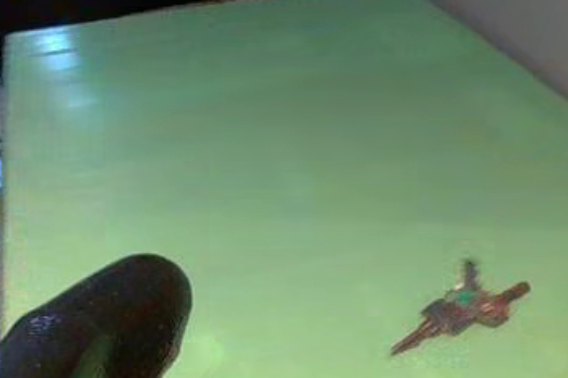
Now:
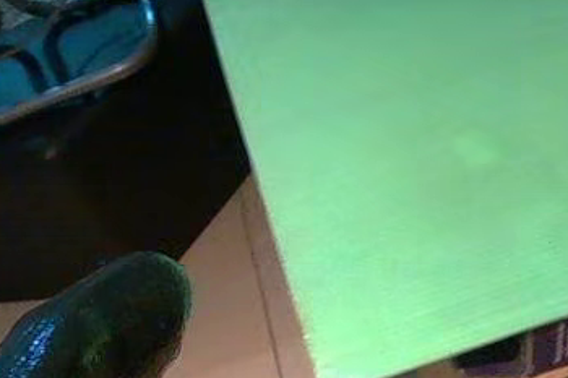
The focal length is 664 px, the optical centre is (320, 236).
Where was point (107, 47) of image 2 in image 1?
out of view
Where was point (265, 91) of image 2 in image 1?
[36, 280]
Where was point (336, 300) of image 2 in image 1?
out of view
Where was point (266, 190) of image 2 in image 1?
out of view
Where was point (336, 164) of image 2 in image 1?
hidden
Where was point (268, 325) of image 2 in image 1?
out of view
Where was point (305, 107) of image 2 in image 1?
hidden
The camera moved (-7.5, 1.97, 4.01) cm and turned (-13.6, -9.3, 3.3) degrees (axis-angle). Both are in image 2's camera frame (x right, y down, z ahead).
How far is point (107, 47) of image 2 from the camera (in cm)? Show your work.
Same point in image 1: out of view, so can't triangulate
Depth: about 86.2 cm
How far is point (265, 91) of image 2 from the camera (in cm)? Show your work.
Same point in image 1: (36, 280)
Lens distortion: small
Corrected for the turn = (36, 280) rotated by (13.6, 9.3, -3.3) degrees = (153, 136)
Shift in x = 153 - 265 = -112 px
Pixels from centre = 153 - 320 = -167 px
Depth = (focal length * move right - pixels from centre * move ahead) / shift = (664 * (-7.5) - (-167) * 4.01) / (-112) = (-4980 - (-669.67)) / (-112) = -4310.33 / (-112) = 38.5 cm
